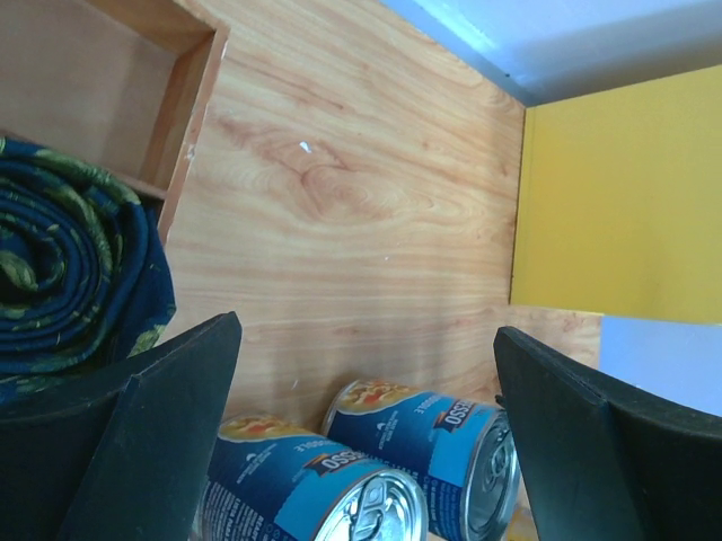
Input: Which lies at the greater depth: the point at (343, 268) or the point at (578, 487)?
A) the point at (343, 268) B) the point at (578, 487)
Output: A)
Input: Along the viewing direction, how far away is the point at (344, 54)?
A) 32.2 cm B) 15.6 cm
Output: A)
Input: Which of the point at (40, 397) and the point at (489, 386) is at the greater distance from the camera?
A) the point at (40, 397) B) the point at (489, 386)
Output: B)
Input: Which is the more distant of the point at (58, 96) and the point at (569, 236)?
A) the point at (569, 236) B) the point at (58, 96)
Output: A)
Input: I want to know how far the point at (569, 236) is from the point at (58, 96).
A) 85.4 cm B) 46.3 cm
Output: B)
